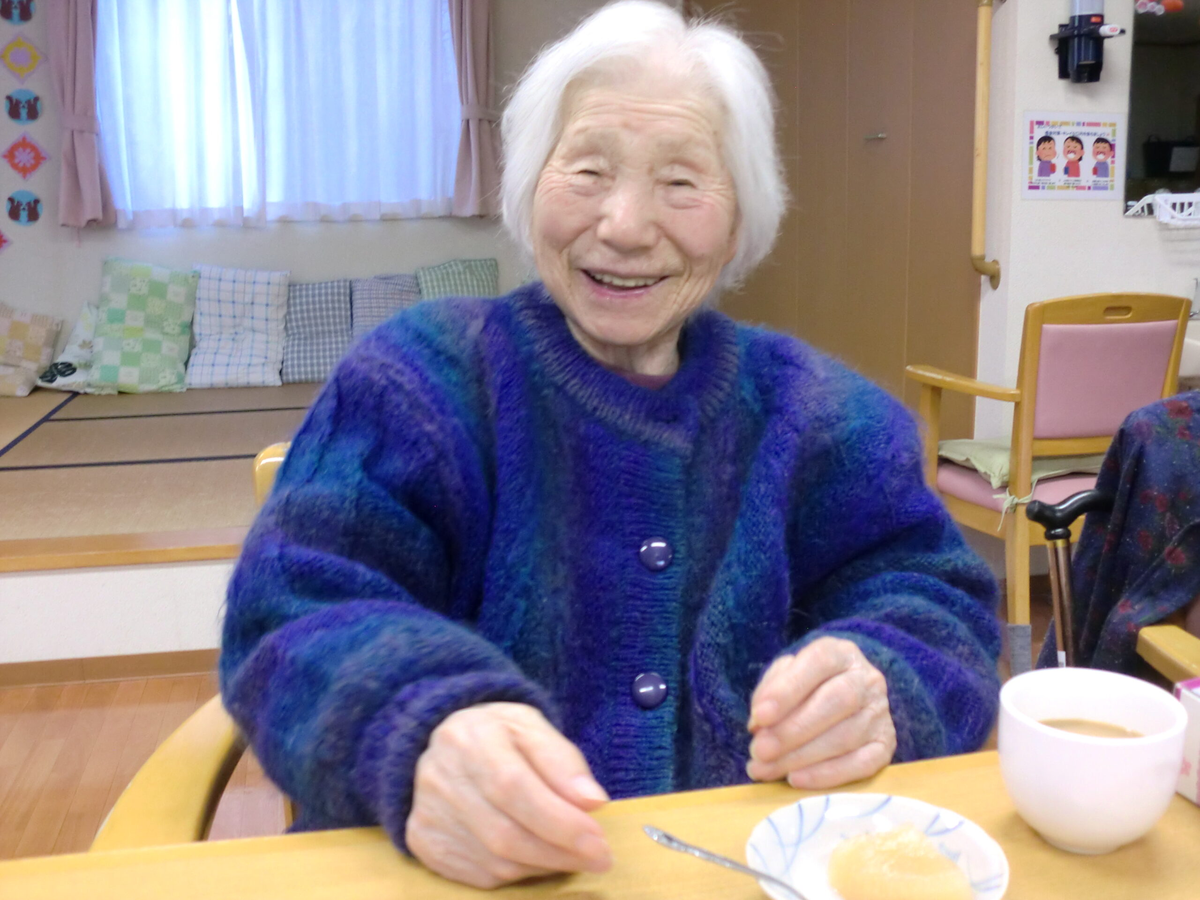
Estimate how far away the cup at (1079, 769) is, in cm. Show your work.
Edge pixels: (998, 753), (1182, 753)
True size ~ 10.2 cm
Size in the image = 1182 - 998 = 184 px
Focal length ~ 1210 px
Distance = focal length * true size / size in the image = 1210 * 10.2 / 184 = 67.1 cm
